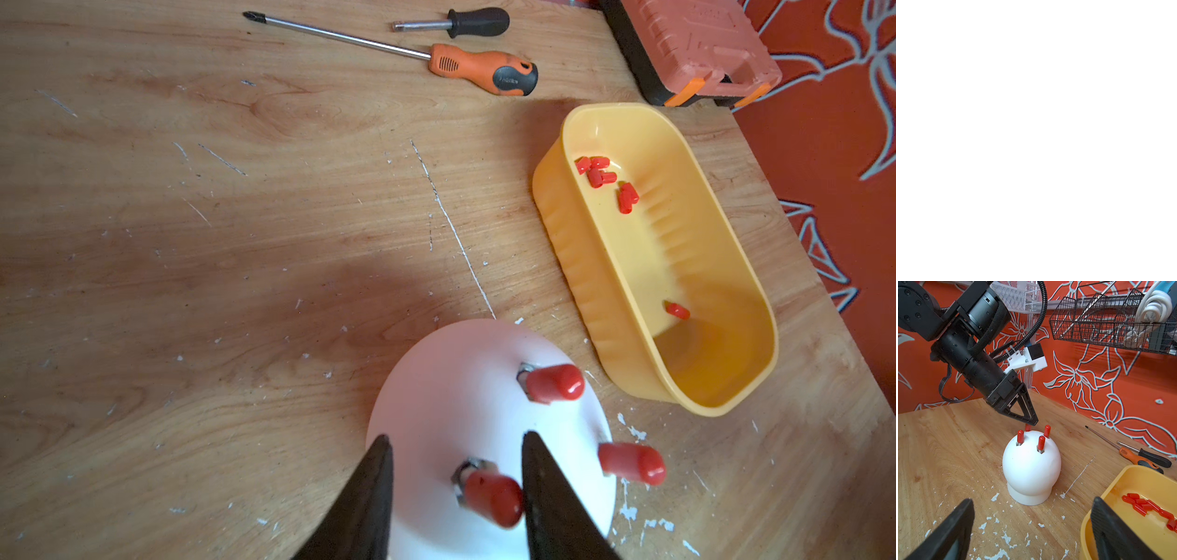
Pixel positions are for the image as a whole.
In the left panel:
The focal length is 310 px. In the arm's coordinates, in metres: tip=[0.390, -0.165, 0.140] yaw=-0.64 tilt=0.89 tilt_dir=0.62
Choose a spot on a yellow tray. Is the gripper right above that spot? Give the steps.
Yellow tray: pixel (559, 218)
Spot straight below the gripper: (433, 441)
Gap right in the image ≈ 0.133 m
Gap up in the image ≈ 0.149 m
Image right, in the arm's axes = (cos(yaw), sin(yaw)) = (cos(-0.64), sin(-0.64)) = (0.802, -0.597)
Image up, in the arm's axes = (-sin(yaw), cos(yaw)) = (0.597, 0.802)
Move = gap right * image right + gap up * image up = 0.133 * (0.802, -0.597) + 0.149 * (0.597, 0.802) = (0.196, 0.040) m
New position = tip + move = (0.390, -0.165) + (0.196, 0.040) = (0.586, -0.125) m
Distance to move = sqrt(0.196^2 + 0.040^2) = 0.200 m
Lined up (within 0.02 m)? 0.200 >= 0.02, so no
